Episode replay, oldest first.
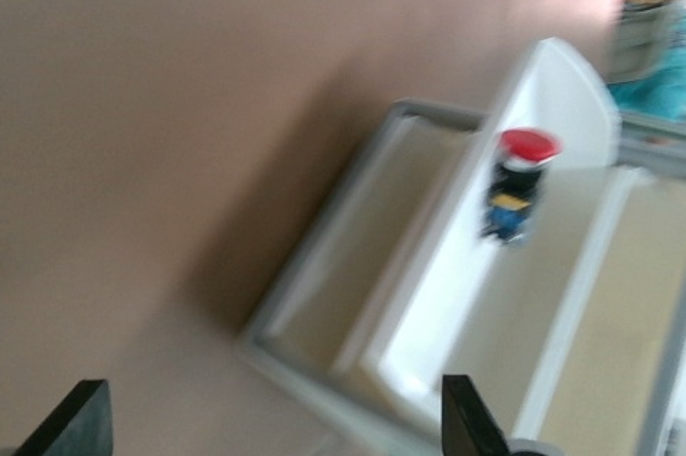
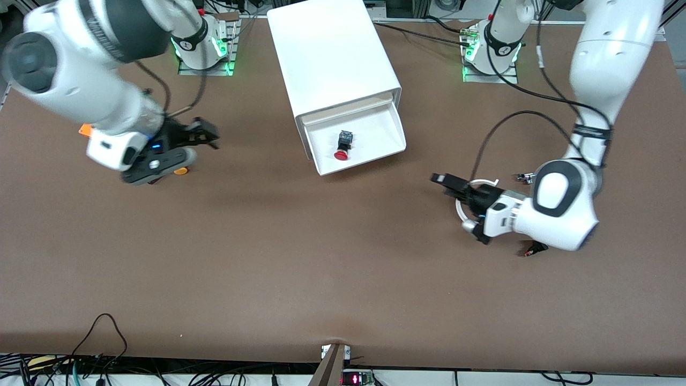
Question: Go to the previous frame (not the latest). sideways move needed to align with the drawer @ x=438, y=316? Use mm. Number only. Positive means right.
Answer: 100

